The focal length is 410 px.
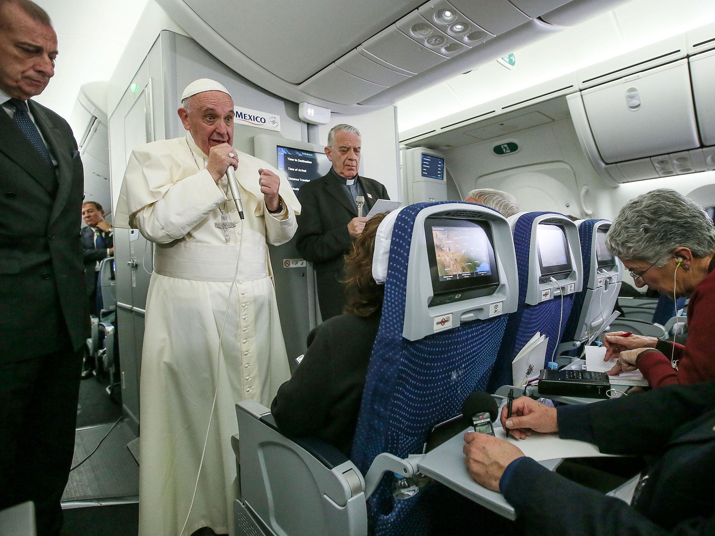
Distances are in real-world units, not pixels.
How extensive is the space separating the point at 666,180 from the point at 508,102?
215 cm

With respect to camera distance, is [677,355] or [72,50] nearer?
[677,355]

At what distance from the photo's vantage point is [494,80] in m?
4.93

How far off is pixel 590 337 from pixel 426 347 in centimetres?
228

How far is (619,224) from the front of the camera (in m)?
1.65

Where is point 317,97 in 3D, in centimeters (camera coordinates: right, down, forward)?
(-32, -137, 325)

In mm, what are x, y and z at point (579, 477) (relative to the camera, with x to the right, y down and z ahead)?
(815, 770, 1494)

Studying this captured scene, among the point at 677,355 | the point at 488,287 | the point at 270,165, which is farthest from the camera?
the point at 270,165

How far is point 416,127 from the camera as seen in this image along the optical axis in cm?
593

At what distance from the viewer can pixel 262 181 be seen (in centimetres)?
201

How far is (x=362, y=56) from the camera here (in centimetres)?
267

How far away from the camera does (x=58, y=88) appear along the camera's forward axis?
4160 millimetres

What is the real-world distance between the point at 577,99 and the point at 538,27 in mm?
2219

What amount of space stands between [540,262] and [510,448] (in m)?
1.26

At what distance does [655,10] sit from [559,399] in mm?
4111

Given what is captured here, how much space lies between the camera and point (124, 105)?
338 cm

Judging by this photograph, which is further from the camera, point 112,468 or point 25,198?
point 112,468

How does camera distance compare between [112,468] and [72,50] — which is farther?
[72,50]

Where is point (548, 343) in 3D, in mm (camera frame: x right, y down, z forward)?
(1027, 406, 2178)

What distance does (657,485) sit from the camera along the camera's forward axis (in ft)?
2.72

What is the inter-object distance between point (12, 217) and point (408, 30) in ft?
7.23

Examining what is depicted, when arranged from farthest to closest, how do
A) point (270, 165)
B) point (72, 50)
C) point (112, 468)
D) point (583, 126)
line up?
point (583, 126) → point (72, 50) → point (112, 468) → point (270, 165)

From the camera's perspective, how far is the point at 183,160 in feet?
6.59
